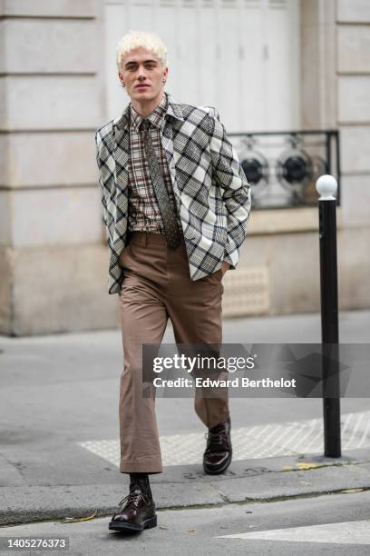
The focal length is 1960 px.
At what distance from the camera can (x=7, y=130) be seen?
16410mm

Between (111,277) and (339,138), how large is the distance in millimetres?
10307

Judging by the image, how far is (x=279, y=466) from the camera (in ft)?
32.3

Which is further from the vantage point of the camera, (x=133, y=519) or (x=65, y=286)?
(x=65, y=286)

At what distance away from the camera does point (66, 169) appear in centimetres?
1682

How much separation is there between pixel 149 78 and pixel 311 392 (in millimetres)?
3691

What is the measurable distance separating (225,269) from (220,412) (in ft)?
2.80

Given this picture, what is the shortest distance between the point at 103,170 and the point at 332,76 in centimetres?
1025

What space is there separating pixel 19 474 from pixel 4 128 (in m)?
7.43

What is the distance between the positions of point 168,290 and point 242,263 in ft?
31.6

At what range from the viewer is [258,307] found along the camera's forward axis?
60.7 ft

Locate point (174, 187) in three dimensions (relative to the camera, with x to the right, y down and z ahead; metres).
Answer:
(-0.04, -0.39, 8.39)

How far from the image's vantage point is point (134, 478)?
8.21m

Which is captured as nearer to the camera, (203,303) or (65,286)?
(203,303)

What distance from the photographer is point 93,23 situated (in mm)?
16796

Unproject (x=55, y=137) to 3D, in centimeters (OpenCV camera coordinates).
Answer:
(-110, -120, 1670)

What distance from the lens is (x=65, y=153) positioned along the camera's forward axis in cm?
1678

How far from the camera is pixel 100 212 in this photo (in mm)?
17197

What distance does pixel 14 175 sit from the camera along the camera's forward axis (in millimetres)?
16520

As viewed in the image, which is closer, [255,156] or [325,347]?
[325,347]

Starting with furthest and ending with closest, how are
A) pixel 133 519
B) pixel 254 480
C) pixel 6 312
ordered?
pixel 6 312 → pixel 254 480 → pixel 133 519

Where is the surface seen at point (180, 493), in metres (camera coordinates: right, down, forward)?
(-0.02, 1.00, 9.06)

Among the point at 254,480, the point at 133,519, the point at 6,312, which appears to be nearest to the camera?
the point at 133,519
